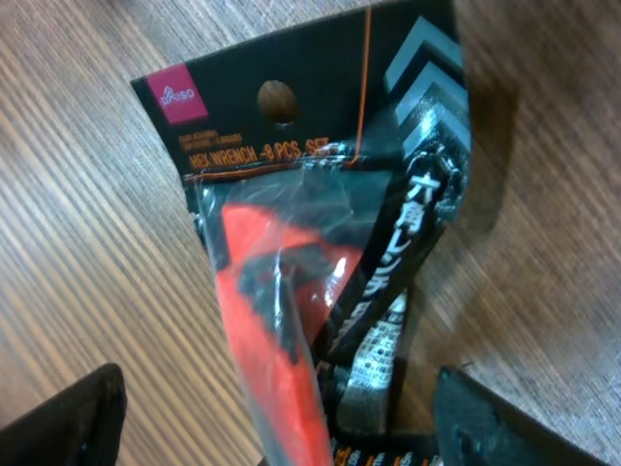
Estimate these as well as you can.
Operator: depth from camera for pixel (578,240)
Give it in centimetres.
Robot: That's 8.6 cm.
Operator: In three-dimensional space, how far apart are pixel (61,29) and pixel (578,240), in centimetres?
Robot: That's roughly 15.0 cm.
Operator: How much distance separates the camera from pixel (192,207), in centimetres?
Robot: About 11.0 cm.
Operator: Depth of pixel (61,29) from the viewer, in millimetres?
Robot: 124 mm, roughly.
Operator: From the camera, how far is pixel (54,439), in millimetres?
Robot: 64 mm from the camera.
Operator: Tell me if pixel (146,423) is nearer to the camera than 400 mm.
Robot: yes
